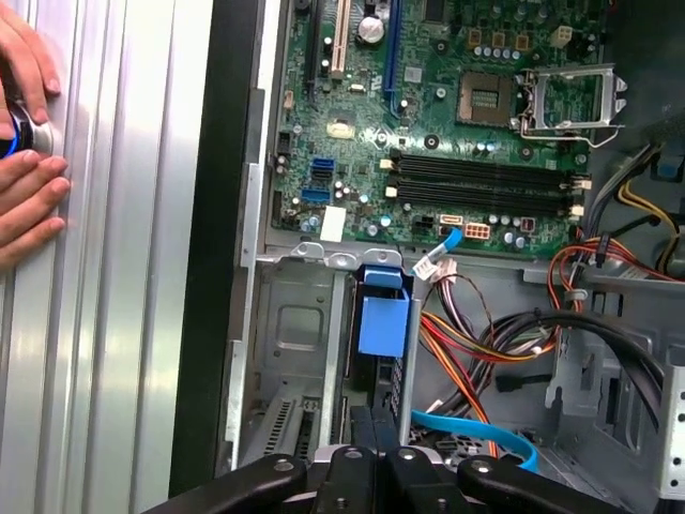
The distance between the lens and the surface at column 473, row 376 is 11 inches.
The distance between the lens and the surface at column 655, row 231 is 13 inches.
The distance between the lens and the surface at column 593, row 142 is 12 inches.
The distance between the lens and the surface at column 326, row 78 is 13 inches.
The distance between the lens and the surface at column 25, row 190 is 13 inches.
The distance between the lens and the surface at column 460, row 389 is 11 inches.
